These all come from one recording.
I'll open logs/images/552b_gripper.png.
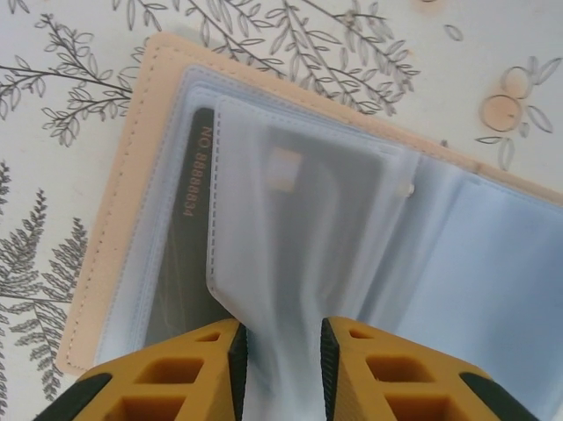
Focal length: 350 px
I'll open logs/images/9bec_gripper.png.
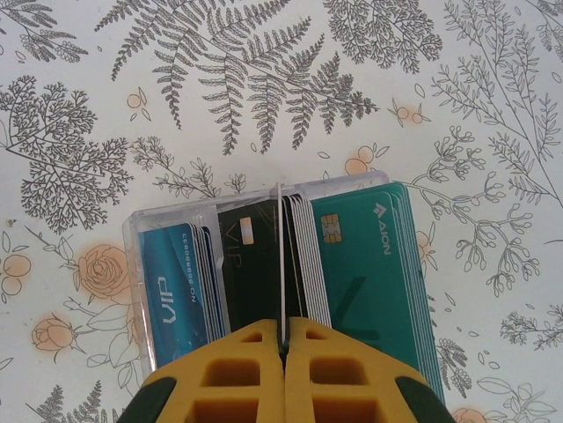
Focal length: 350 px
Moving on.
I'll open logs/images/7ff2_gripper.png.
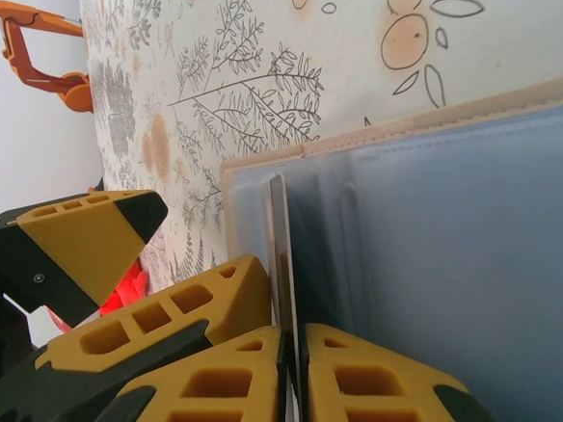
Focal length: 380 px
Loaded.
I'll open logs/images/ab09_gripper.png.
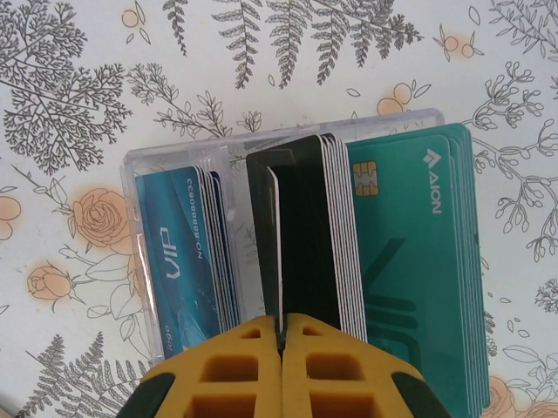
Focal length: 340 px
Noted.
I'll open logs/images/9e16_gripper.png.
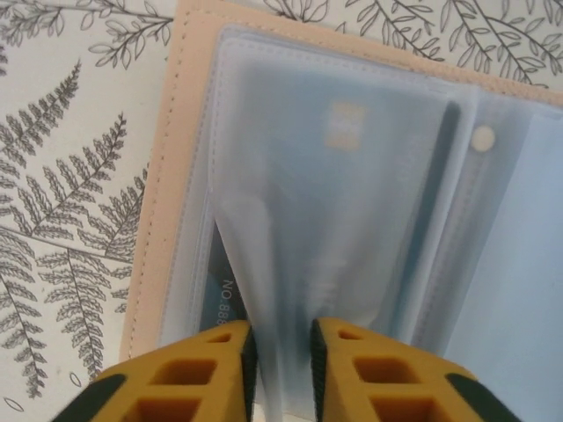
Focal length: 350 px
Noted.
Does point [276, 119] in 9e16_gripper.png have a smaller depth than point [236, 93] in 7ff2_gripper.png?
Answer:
yes
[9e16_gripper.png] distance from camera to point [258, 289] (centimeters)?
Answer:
approximately 9.6 cm
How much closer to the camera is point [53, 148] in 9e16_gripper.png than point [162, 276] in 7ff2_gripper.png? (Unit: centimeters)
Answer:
22.1 cm
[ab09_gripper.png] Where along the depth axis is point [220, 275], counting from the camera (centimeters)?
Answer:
approximately 11.3 cm
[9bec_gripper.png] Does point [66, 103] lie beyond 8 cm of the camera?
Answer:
yes
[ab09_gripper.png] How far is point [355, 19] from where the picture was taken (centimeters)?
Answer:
approximately 16.0 cm
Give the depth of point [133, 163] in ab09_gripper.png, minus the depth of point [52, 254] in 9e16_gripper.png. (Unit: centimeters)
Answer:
5.5 cm
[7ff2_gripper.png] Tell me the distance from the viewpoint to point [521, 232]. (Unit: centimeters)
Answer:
approximately 6.4 cm
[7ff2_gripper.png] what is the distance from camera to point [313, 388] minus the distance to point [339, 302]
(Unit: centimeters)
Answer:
approximately -4.4 cm
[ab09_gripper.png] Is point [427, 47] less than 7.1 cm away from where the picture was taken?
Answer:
no
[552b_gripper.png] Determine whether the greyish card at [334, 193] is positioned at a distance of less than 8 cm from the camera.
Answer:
no
